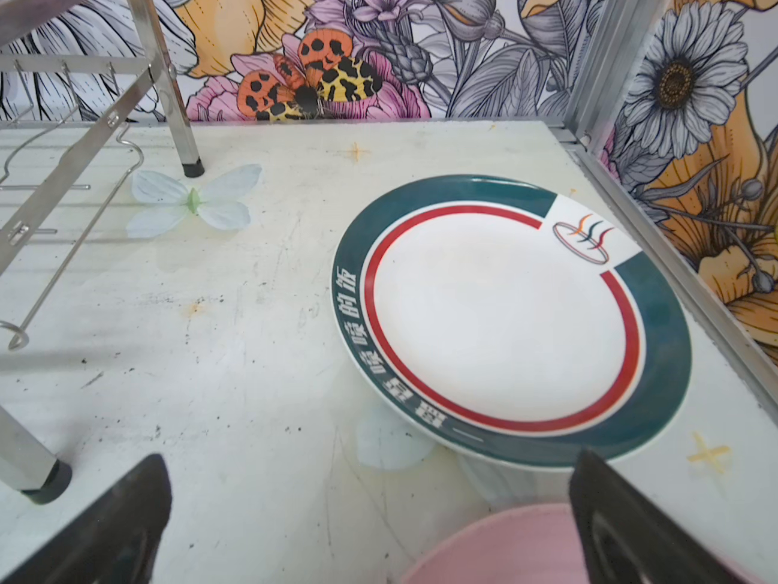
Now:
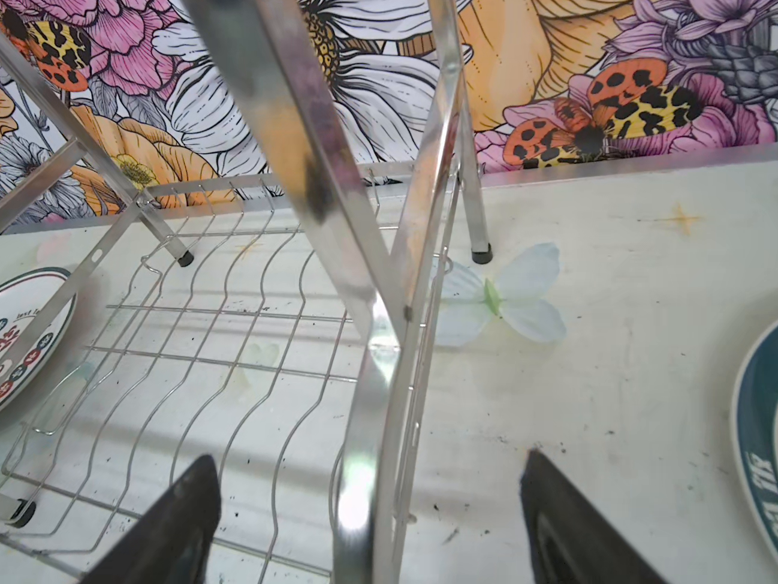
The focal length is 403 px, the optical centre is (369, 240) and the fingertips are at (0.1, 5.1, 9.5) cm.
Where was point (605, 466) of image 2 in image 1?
[252, 306]
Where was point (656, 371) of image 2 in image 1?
[309, 242]
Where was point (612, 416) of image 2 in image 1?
[268, 273]
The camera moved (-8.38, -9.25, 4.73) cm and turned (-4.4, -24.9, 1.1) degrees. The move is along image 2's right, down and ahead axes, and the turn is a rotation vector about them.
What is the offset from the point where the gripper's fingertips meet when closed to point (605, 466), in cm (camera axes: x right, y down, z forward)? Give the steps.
Match in image 1: (252, 306)
Lens distortion: small
With the camera's turn undone = (252, 306) rotated by (4.4, 24.9, -1.1) degrees = (432, 273)
Shift in y = 273 - 466 = -193 px
Pixels from centre = 273 - 240 = 33 px
Depth = (focal length * move down - pixels from centre * move ahead) / shift = (403 * (-9.25) - 33 * 4.73) / (-193) = (-3727.75 - 156.09) / (-193) = -3883.84 / (-193) = 20.1 cm
Right of the camera ~ 11.8 cm
Down from the camera ~ 10.4 cm
Offset = (right, down, depth) - fingertips = (11.8, 10.4, 20.1) - (0.1, 5.1, 9.5) = (11.7, 5.3, 10.6) cm
Between the fingers? no
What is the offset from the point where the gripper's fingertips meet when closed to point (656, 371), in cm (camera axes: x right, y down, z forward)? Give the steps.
Match in image 1: (309, 242)
Lens distortion: small
With the camera's turn undone = (309, 242) rotated by (4.4, 24.9, -1.1) degrees = (488, 210)
Shift in x = 488 - 656 = -168 px
Pixels from centre = 488 - 369 = 119 px
Depth = (focal length * move right - pixels from centre * move ahead) / shift = (403 * (-8.38) - 119 * 4.73) / (-168) = (-3377.14 - 562.87) / (-168) = -3940.01 / (-168) = 23.5 cm
Right of the camera ~ 16.7 cm
Down from the camera ~ 7.1 cm
Offset = (right, down, depth) - fingertips = (16.7, 7.1, 23.5) - (0.1, 5.1, 9.5) = (16.6, 2.0, 14.0) cm
Between the fingers? no
